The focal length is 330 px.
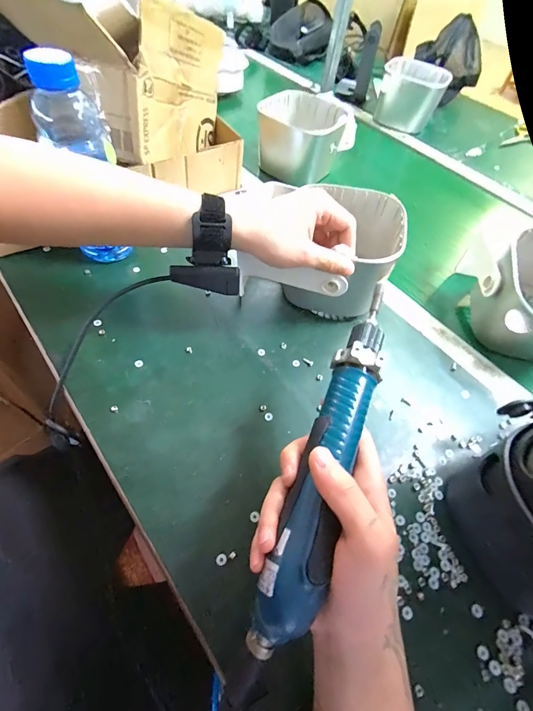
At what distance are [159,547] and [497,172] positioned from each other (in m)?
0.962

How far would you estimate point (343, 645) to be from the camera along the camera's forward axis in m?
0.193

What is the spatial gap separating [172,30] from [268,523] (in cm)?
55.9

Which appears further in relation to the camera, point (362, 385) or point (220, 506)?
point (220, 506)

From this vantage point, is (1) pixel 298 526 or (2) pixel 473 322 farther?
(2) pixel 473 322

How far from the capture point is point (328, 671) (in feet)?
0.652

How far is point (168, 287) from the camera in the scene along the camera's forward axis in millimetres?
438

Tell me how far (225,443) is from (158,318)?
0.181 meters

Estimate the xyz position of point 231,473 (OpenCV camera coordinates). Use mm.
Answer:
(-33, 113, 315)

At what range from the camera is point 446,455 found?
0.353 meters

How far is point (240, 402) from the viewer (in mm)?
360

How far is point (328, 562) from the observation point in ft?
0.628

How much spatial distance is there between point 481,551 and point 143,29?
25.19 inches

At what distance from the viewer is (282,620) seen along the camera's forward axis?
0.192 metres

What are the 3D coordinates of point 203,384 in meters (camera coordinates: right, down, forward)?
(-0.070, 0.032, 0.365)

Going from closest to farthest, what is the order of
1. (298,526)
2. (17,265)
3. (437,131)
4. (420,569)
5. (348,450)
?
(298,526) → (348,450) → (420,569) → (17,265) → (437,131)

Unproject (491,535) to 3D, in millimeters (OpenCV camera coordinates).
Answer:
(206, 164, 302)

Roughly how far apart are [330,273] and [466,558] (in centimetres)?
29.8

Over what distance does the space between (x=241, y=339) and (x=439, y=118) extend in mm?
871

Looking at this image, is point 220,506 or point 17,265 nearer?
point 220,506

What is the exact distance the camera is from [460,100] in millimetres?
1026

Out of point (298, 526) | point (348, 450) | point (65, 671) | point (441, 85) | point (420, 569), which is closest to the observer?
point (298, 526)

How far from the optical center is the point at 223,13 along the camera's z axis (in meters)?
1.110
